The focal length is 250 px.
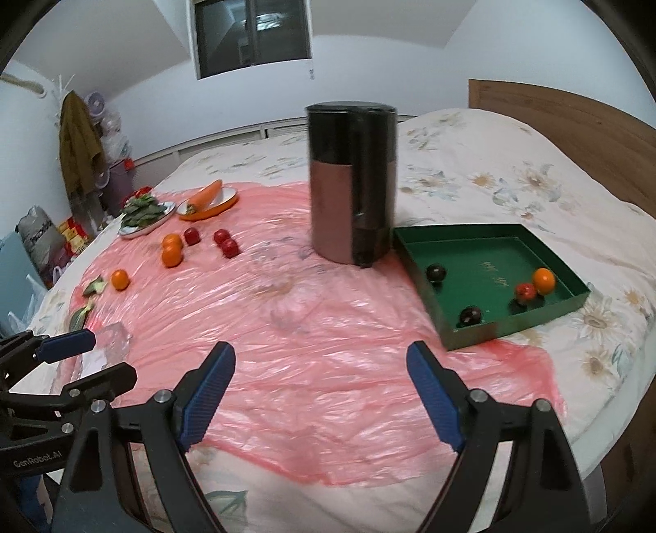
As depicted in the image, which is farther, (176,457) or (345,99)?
(345,99)

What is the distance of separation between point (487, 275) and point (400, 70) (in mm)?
2054

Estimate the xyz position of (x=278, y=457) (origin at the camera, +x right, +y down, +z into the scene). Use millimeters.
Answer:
(-34, 143, 158)

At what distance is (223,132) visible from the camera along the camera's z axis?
1735mm

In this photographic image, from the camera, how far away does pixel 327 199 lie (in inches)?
13.65

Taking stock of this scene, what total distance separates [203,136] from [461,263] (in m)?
2.156

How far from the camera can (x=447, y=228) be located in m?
0.394

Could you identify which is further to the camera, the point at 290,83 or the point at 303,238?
the point at 290,83

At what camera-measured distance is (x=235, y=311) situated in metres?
0.297

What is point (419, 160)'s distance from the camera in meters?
0.776

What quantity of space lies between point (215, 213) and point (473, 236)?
0.567m

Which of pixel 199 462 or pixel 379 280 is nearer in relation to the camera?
pixel 199 462

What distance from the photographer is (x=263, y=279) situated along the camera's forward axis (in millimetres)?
348

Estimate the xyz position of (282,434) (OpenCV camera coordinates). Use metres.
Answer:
(-0.031, 0.129, 0.174)

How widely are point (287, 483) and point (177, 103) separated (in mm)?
2385

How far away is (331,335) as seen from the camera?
256 millimetres

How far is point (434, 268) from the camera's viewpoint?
0.310 metres

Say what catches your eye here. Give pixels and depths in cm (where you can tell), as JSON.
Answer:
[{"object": "wooden headboard", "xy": [574, 123]}, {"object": "green tray", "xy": [414, 246]}, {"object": "red fruit", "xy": [526, 291], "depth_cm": 25.2}]
